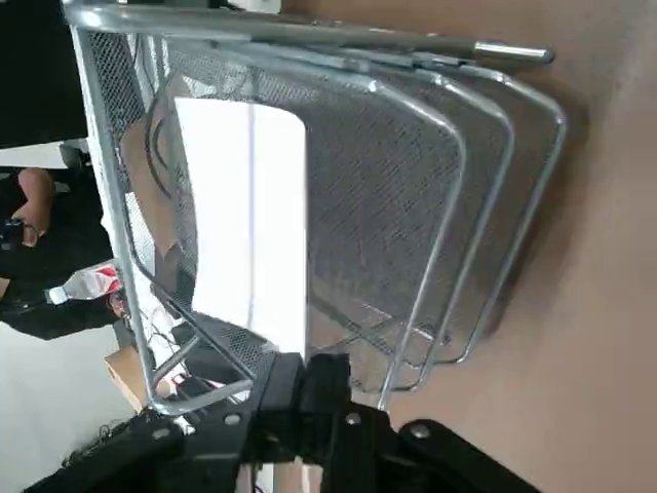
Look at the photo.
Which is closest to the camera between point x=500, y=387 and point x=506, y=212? point x=506, y=212
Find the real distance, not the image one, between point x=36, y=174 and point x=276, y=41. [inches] 63.8 inches
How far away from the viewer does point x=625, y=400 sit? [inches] 13.1 inches
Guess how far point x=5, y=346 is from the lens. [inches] 143.8 inches
